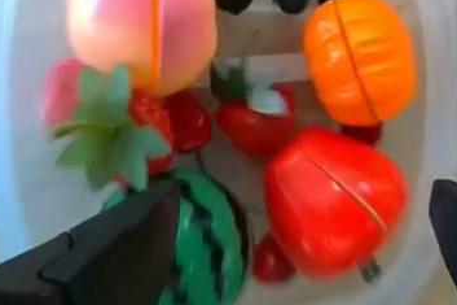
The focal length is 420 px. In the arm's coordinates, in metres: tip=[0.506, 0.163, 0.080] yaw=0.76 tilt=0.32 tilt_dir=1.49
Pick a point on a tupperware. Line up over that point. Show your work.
Tupperware: at (433, 73)
Spot straight below the gripper: (273, 162)
Offset right in the image ≈ 0.092 m
Offset up in the image ≈ 0.033 m
Image right, in the arm's axes = (cos(yaw), sin(yaw)) = (cos(0.76), sin(0.76)) = (0.725, 0.689)
Image up, in the arm's axes = (-sin(yaw), cos(yaw)) = (-0.689, 0.725)
Move = offset right × image right + offset up × image up = 0.092 × (0.725, 0.689) + 0.033 × (-0.689, 0.725) = (0.044, 0.087) m
New position = tip + move = (0.506, 0.163) + (0.044, 0.087) = (0.550, 0.250) m
Length of the move = √(0.044² + 0.087²) = 0.097 m
Lined up already (within 0.02 m)? 0.097 ≥ 0.02, so no
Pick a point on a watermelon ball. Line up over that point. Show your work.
Watermelon ball: at (198, 261)
Spot straight below the gripper: (273, 162)
Offset right in the image ≈ -0.030 m
Offset up in the image ≈ -0.026 m
Image right, in the arm's axes = (cos(yaw), sin(yaw)) = (cos(0.76), sin(0.76)) = (0.725, 0.689)
Image up, in the arm's axes = (-sin(yaw), cos(yaw)) = (-0.689, 0.725)
Move = offset right × image right + offset up × image up = -0.030 × (0.725, 0.689) + (-0.026) × (-0.689, 0.725) = (-0.004, -0.040) m
New position = tip + move = (0.506, 0.163) + (-0.004, -0.040) = (0.502, 0.123) m
Length of the move = √((-0.004)² + (-0.040)²) = 0.040 m
Lined up already (within 0.02 m)? 0.040 ≥ 0.02, so no
